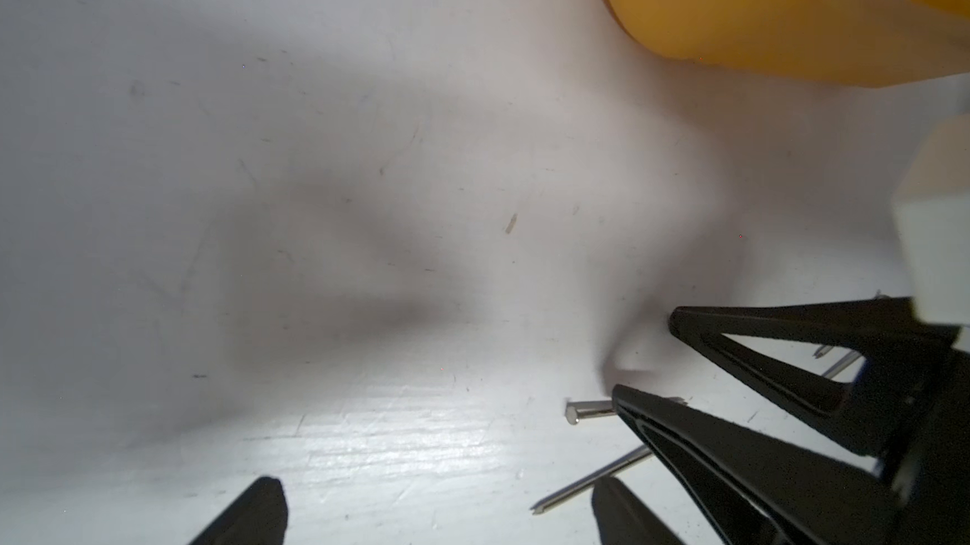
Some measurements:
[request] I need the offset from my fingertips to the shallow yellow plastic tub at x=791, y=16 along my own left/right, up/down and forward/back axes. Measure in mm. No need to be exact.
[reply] That's 100 mm right, 103 mm up and 65 mm forward.
